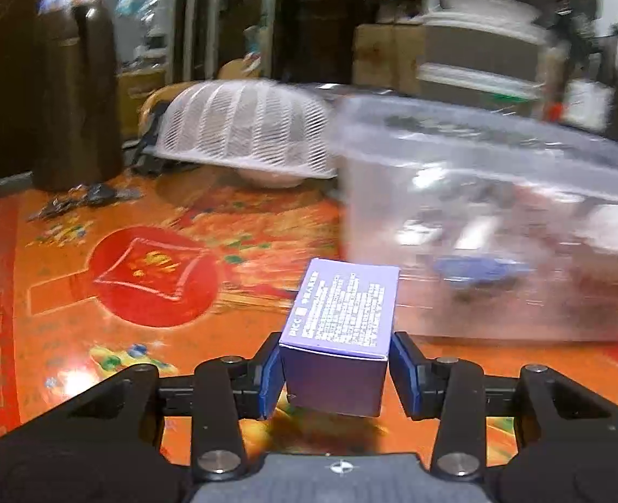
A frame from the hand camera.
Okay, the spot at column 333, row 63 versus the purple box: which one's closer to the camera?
Comparing how far the spot at column 333, row 63 and the purple box are from the camera, the nearer is the purple box.
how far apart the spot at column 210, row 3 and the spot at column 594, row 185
The spot at column 594, row 185 lies at a distance from the spot at column 210, row 3 of about 1124 mm.
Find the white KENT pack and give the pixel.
I'd need a view that shows the white KENT pack, and this one doesn't.
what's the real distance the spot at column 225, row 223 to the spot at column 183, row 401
The direct distance between the spot at column 225, row 223 and the spot at column 183, row 401 works out to 314 mm.
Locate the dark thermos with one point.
column 77, row 98
